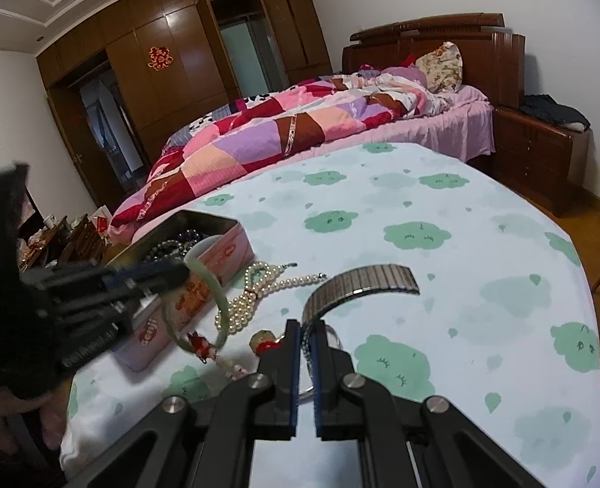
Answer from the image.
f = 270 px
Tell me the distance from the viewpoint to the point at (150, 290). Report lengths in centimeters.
15.1 cm
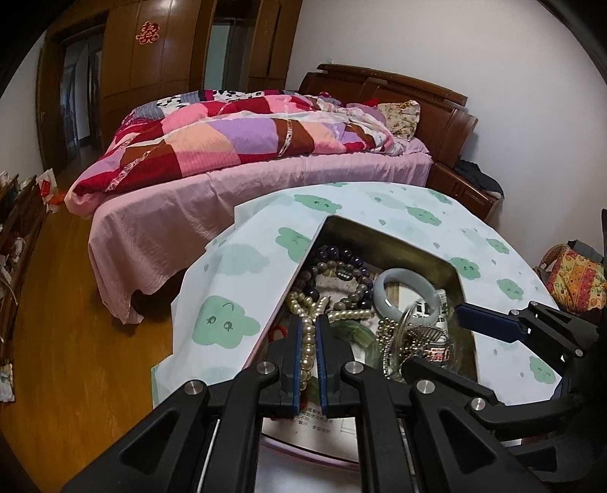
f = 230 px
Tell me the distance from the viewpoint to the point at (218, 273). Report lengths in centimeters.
19.9 cm
